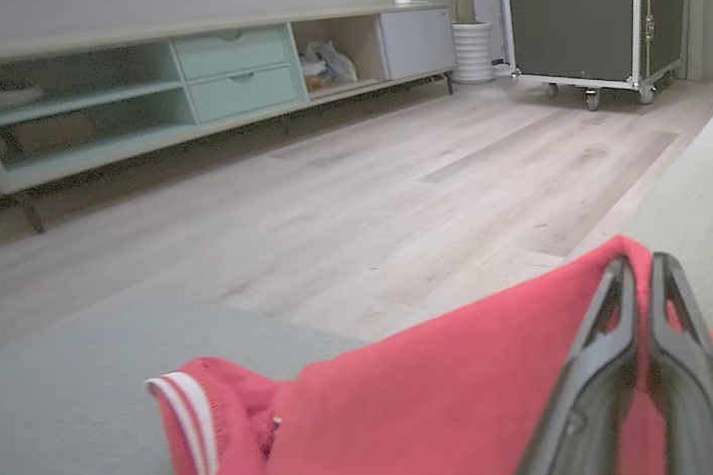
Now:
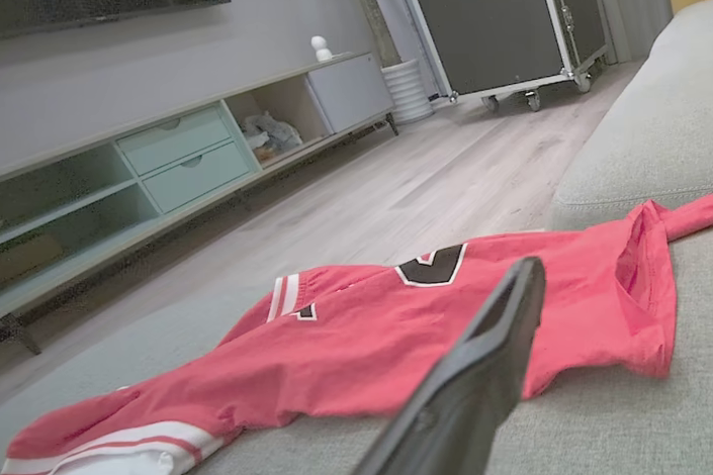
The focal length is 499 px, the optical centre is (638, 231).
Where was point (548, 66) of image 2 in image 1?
[616, 70]
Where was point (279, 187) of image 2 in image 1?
[323, 117]
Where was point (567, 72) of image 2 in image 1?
[634, 81]
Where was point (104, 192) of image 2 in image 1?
[148, 88]
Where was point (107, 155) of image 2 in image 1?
[161, 52]
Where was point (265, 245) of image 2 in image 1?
[290, 181]
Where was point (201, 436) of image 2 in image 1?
out of view
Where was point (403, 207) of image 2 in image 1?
[433, 182]
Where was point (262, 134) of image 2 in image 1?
[320, 63]
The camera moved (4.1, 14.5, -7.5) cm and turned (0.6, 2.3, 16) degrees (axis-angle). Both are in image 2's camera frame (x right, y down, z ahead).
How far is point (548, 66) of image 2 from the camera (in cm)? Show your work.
In image 1: (616, 70)
Lens distortion: small
With the camera's turn undone = (616, 70) rotated by (-0.6, -2.3, -16) degrees = (553, 90)
Parallax in y = 90 - 66 = 24 px
Pixels from centre = 90 - 231 = -141 px
Depth = (focal length * move down - pixels from centre * move ahead) / parallax = (499 * 14.5 - (-141) * (-7.5)) / 24 = (7235.5 - 1057.5) / 24 = 6178 / 24 = 257.4 cm
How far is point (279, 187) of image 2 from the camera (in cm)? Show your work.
In image 1: (323, 117)
Lens distortion: small
With the camera's turn undone = (323, 117) rotated by (-0.6, -2.3, -16) degrees = (276, 216)
Parallax in y = 216 - 187 = 29 px
Pixels from centre = 216 - 231 = -15 px
Depth = (focal length * move down - pixels from centre * move ahead) / parallax = (499 * 14.5 - (-15) * (-7.5)) / 29 = (7235.5 - 112.5) / 29 = 7123 / 29 = 245.6 cm
